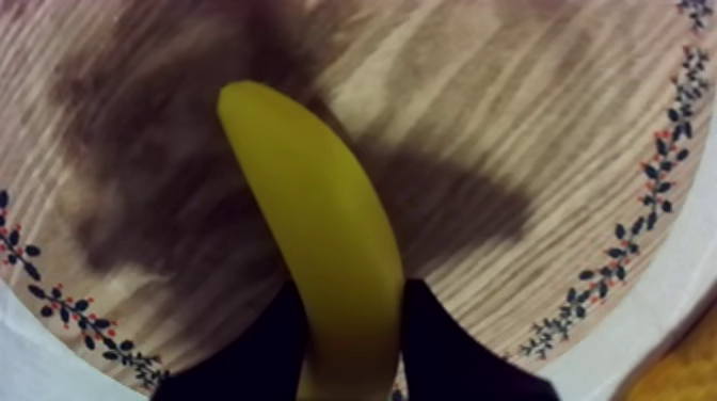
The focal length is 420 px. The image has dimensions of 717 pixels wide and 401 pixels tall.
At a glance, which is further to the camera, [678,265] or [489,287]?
[678,265]

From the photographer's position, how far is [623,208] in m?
0.139

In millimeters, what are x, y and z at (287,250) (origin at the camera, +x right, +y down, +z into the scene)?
(-20, 12, 100)

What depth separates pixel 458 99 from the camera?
121 mm

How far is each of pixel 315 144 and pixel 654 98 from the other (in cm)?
12.3

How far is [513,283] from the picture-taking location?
0.149 meters

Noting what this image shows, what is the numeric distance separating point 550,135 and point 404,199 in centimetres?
5.4

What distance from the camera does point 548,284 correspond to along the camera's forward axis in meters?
0.150

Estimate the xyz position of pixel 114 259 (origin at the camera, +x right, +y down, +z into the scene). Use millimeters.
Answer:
(-90, 20, 125)

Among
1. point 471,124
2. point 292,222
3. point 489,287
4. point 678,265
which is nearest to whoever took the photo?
point 292,222

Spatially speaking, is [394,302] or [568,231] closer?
[394,302]

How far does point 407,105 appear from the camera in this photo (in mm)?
120

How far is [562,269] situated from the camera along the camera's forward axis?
14.8 centimetres

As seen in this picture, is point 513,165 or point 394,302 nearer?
point 394,302

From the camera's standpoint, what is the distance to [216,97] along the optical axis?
11.1 centimetres

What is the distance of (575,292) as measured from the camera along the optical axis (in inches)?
6.00

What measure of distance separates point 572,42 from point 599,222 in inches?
2.70

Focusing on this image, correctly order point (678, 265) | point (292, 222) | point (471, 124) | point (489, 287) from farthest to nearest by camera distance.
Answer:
point (678, 265) → point (489, 287) → point (471, 124) → point (292, 222)

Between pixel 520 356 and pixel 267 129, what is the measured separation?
140 mm

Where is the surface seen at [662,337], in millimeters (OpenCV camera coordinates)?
(182, 84, 201)

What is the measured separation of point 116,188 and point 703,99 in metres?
0.218

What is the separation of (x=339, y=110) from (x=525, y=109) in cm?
5.9

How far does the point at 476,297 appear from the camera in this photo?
0.493 ft
